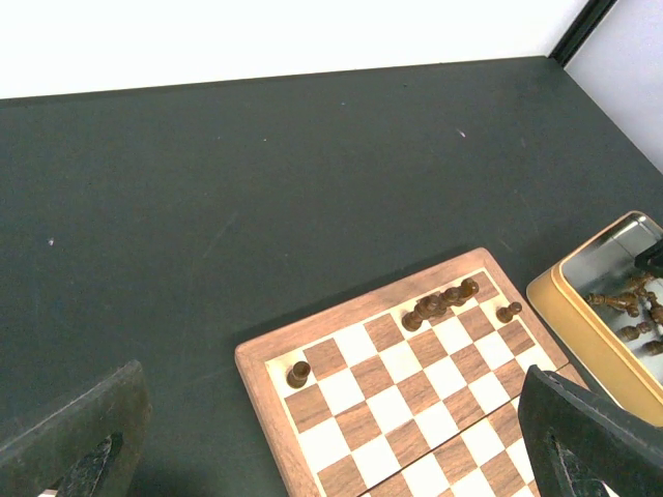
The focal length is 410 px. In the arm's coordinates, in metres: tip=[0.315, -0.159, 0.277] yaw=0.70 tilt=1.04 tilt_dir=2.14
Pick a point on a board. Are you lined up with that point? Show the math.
Board: at (401, 411)
Spot straight below the gripper: (264, 476)
Offset right in the image ≈ 0.108 m
Offset up in the image ≈ 0.049 m
Image right, in the arm's axes = (cos(yaw), sin(yaw)) = (cos(0.70), sin(0.70)) = (0.765, 0.644)
Image up, in the arm's axes = (-sin(yaw), cos(yaw)) = (-0.644, 0.765)
Move = offset right × image right + offset up × image up = 0.108 × (0.765, 0.644) + 0.049 × (-0.644, 0.765) = (0.051, 0.107) m
Target = tip + move = (0.315, -0.159) + (0.051, 0.107) = (0.366, -0.052) m
Distance to move = √(0.051² + 0.107²) = 0.119 m
Lined up (within 0.02 m)? 0.119 ≥ 0.02, so no
